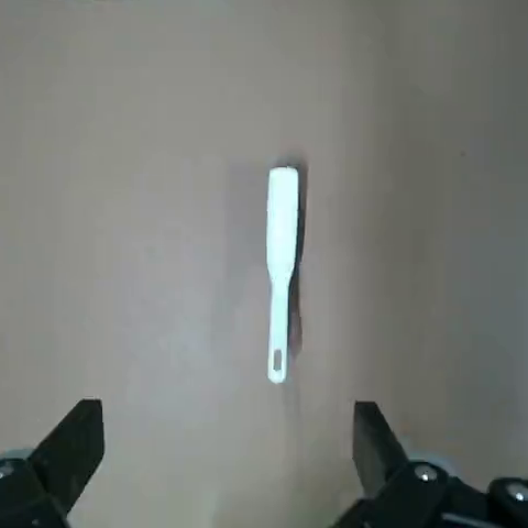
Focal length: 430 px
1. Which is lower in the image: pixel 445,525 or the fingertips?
Pixel 445,525
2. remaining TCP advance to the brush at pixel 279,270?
About 41 centimetres
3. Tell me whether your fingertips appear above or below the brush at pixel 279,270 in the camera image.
Below
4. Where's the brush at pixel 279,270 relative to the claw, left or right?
Right
